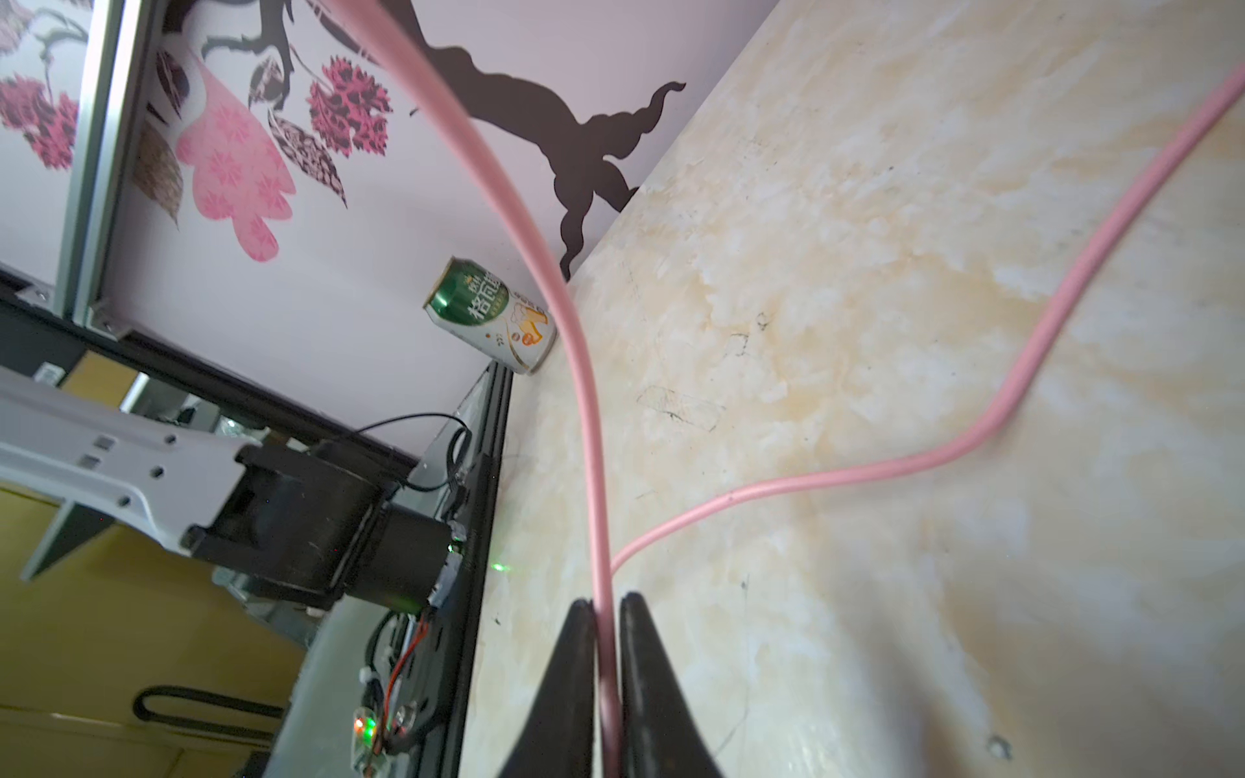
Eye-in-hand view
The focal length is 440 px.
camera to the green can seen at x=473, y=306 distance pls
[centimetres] 38.4 cm.
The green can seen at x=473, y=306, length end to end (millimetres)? 112 mm.
